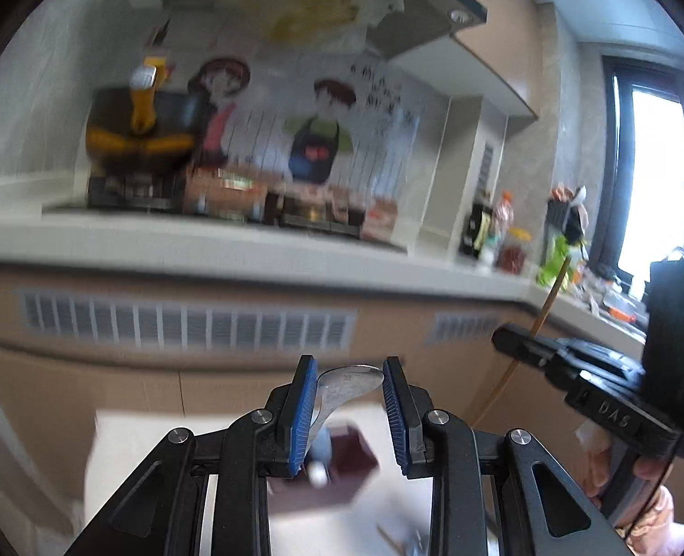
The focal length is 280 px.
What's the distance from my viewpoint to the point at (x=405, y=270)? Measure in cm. 44.7 cm
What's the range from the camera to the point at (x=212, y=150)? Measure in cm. 73.3 cm
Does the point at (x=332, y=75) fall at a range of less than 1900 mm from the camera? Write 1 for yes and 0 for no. 1
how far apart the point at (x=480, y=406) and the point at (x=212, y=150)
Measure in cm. 118.1 cm
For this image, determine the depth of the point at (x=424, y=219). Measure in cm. 114.2 cm
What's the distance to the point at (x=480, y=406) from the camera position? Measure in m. 0.773 m
